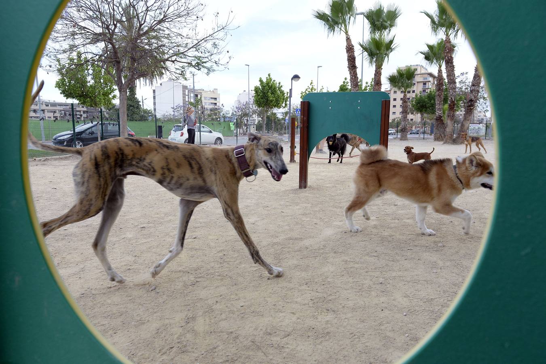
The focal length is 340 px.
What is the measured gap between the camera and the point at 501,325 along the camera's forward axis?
1.28 metres

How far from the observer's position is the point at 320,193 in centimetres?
797

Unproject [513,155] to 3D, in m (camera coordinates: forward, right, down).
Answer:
(1.22, 0.86, -0.09)

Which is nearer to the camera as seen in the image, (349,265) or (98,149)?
(98,149)

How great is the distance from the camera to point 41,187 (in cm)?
802

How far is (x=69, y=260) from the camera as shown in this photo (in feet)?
12.9

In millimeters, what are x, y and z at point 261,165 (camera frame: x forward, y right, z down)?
(3623, -118, -179)

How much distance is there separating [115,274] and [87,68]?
49.7 ft

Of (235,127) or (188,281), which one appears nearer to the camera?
(188,281)

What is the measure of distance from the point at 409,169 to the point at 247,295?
2980 millimetres

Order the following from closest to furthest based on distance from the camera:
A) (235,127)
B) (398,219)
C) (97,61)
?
(398,219)
(97,61)
(235,127)

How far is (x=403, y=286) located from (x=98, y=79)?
2657cm

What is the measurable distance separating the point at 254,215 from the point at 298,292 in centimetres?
293

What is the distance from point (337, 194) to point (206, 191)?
5.03 meters

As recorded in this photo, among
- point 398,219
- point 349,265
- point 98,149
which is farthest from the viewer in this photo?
point 398,219

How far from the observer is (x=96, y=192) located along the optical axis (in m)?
2.92

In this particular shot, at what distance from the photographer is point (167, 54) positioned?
15.2m

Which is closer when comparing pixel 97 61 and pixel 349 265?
pixel 349 265

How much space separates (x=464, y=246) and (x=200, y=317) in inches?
138

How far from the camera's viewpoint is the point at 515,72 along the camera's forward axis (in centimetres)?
120

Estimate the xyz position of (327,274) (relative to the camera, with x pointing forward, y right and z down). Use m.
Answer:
(3.60, 0.58, 0.98)

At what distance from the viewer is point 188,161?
338 centimetres

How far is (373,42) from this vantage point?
78.2ft
